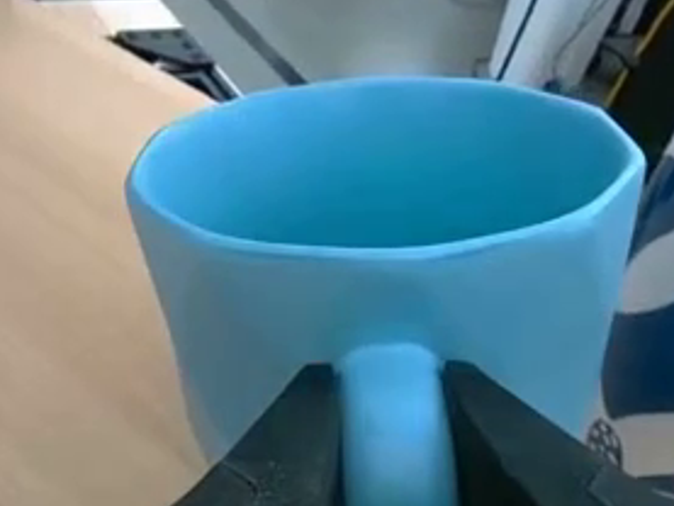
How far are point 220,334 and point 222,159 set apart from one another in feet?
0.175

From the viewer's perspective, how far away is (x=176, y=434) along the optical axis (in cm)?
20.9

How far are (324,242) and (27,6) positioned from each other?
10.53 inches

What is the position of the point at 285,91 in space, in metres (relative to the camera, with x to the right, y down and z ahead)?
(-0.011, -0.035, 0.172)

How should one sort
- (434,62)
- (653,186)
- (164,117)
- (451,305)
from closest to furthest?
(451,305) < (653,186) < (164,117) < (434,62)

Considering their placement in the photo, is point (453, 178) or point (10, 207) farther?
point (10, 207)

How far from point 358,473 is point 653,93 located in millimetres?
2351

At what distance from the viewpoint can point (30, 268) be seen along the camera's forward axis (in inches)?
9.55

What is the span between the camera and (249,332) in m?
0.116

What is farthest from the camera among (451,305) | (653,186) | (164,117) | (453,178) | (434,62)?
(434,62)

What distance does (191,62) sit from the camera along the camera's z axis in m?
0.609

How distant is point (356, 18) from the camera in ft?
9.534

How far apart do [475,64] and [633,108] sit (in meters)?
0.717

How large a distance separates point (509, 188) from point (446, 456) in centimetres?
9.4

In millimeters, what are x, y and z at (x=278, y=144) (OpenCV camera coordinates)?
(-13, -24, 173)

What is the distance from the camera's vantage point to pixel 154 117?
1.055 feet

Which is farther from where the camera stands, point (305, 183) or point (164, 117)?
point (164, 117)

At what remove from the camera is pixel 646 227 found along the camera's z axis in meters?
0.197

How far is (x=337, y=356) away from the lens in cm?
11.3

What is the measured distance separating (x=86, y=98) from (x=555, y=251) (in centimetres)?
25.5

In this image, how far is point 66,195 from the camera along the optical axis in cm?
27.3

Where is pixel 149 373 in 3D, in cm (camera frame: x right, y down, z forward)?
(-5.3, 3.4, 22.2)

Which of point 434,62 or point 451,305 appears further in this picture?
point 434,62
